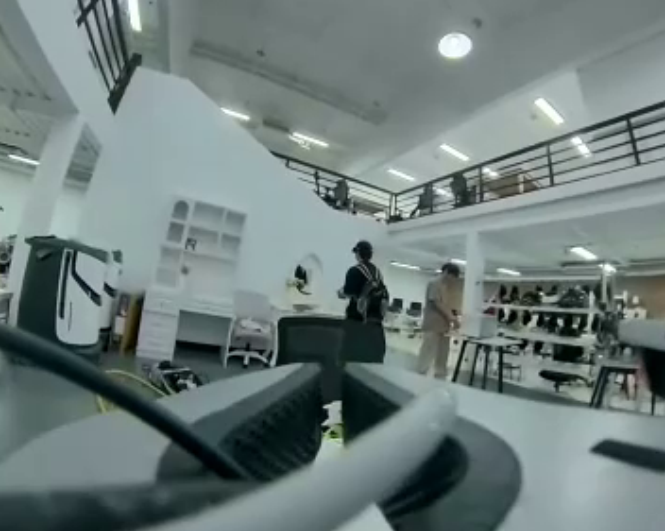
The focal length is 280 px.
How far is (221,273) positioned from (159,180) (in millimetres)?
1432

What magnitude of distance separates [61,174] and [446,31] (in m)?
6.02

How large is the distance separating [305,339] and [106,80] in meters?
4.09

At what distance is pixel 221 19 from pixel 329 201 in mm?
4573

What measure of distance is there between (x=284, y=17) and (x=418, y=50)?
2661 mm

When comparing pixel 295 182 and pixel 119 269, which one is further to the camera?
pixel 295 182

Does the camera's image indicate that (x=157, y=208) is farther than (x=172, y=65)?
No

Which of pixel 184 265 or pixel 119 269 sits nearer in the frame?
pixel 119 269

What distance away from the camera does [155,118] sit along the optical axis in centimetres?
310.0

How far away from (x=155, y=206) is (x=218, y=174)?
90.8 cm

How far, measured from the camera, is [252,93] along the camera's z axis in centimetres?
631.3

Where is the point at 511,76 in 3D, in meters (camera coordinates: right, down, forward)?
(3.445, -3.449, 4.118)

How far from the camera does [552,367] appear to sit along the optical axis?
11.482 ft

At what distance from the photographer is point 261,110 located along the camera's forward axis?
23.035 feet

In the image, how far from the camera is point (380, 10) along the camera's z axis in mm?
3649

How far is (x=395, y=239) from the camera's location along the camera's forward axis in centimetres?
607.8

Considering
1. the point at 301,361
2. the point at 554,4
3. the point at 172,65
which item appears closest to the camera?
the point at 301,361

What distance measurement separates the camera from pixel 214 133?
135.35 inches

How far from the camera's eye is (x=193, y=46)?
479.9cm

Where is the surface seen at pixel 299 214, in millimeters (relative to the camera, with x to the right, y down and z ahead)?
(-486, -744, 4085)

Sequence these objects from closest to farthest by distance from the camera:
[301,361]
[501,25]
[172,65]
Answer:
[301,361] < [501,25] < [172,65]

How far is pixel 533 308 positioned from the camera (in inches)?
137.48

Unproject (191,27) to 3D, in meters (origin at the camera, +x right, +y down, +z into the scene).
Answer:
(-2.940, -4.823, 4.214)
